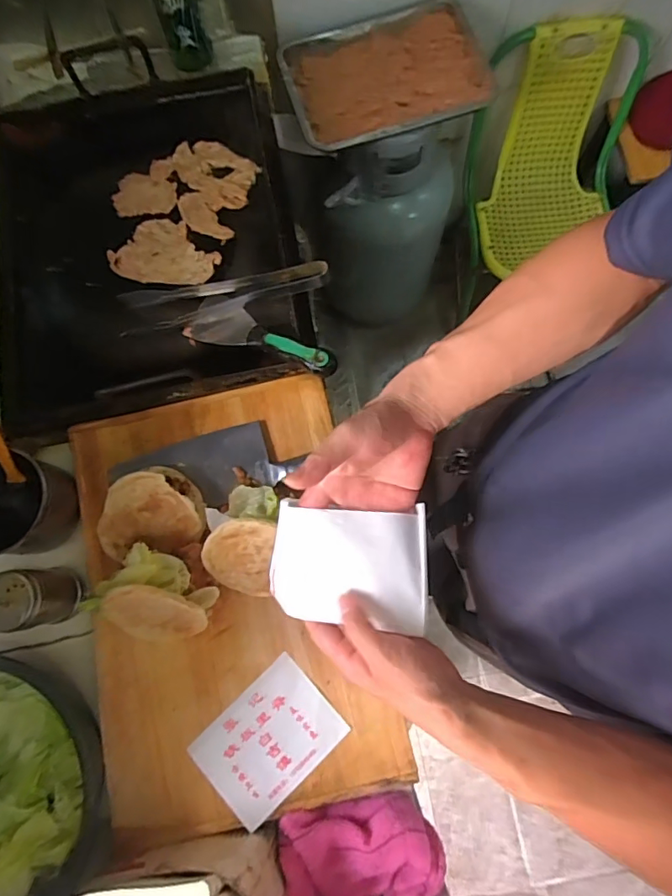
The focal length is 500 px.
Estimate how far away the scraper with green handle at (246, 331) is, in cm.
64.2
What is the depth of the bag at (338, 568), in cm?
42.7
